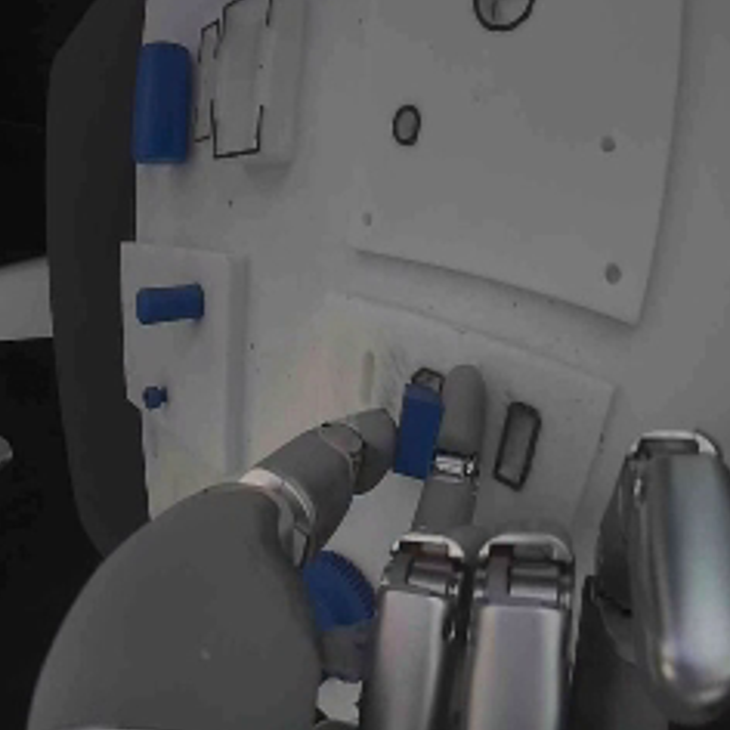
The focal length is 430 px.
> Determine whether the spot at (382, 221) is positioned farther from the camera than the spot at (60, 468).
no
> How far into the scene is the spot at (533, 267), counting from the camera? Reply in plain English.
The spot at (533, 267) lies at roughly 131 millimetres from the camera.
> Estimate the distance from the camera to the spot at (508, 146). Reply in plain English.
The spot at (508, 146) lies at roughly 131 millimetres from the camera.
